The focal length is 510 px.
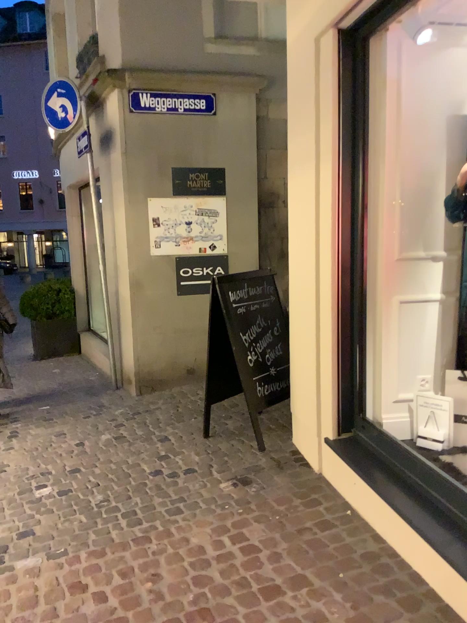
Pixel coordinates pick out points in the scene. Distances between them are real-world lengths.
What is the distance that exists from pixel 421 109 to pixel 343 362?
143 centimetres

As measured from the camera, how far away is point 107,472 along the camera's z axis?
337 cm

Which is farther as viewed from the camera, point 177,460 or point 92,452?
point 92,452

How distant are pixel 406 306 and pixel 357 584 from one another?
144cm

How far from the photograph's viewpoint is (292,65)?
114 inches

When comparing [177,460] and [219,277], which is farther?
[219,277]

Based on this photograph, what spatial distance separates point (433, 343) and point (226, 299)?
1.42 metres

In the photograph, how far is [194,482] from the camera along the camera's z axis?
314 centimetres

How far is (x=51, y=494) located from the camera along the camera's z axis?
312 centimetres

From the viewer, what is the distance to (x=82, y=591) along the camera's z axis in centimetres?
219

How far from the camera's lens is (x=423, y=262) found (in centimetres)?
284

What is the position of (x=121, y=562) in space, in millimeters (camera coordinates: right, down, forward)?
(-511, 1187, 2371)

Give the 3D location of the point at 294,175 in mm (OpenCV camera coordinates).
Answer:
(356, -745, 2959)

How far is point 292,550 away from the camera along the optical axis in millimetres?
2352

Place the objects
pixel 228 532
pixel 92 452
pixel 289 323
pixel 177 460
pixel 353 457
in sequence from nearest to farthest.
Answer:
pixel 228 532, pixel 353 457, pixel 289 323, pixel 177 460, pixel 92 452

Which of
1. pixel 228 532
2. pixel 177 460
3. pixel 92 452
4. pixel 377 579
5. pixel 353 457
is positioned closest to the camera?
pixel 377 579

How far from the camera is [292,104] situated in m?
2.91

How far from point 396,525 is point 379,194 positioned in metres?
1.64

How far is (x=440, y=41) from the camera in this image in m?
2.67

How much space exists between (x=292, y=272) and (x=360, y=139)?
85cm

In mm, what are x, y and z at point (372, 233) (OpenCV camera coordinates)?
(761, -387, 2801)

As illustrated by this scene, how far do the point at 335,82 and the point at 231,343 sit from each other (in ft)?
5.77

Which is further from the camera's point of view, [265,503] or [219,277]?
[219,277]
